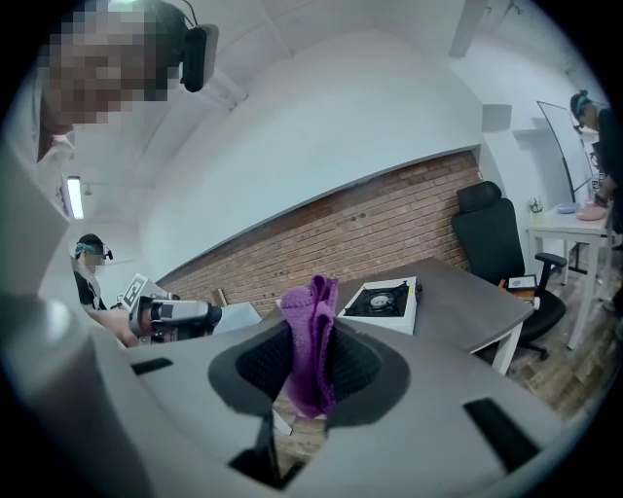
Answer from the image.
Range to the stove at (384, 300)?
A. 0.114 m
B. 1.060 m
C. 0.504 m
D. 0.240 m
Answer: C
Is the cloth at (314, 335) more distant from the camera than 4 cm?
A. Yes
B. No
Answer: A
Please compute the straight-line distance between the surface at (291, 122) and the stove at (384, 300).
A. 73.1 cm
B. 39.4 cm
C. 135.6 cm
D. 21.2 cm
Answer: C
